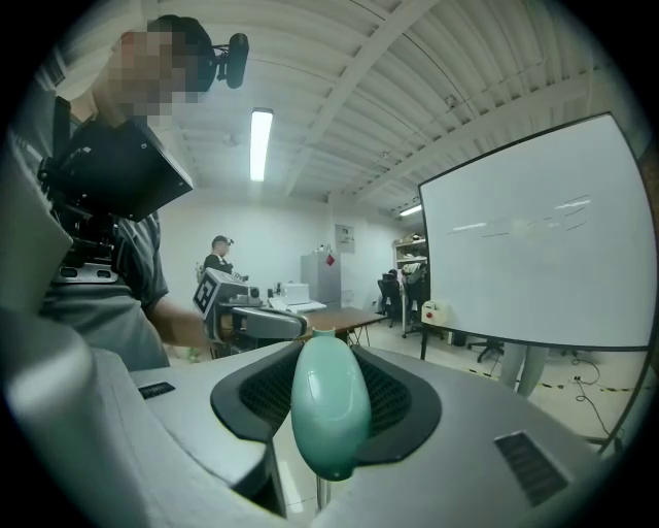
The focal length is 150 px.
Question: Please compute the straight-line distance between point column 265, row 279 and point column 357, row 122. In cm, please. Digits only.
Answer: 342.5

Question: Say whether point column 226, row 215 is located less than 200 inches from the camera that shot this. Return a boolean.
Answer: true

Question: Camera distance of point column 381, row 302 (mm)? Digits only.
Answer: 4210

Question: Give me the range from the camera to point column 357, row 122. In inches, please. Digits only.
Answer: 72.1

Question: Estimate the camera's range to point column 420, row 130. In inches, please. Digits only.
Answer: 71.6

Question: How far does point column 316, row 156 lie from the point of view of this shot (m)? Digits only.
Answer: 2.654

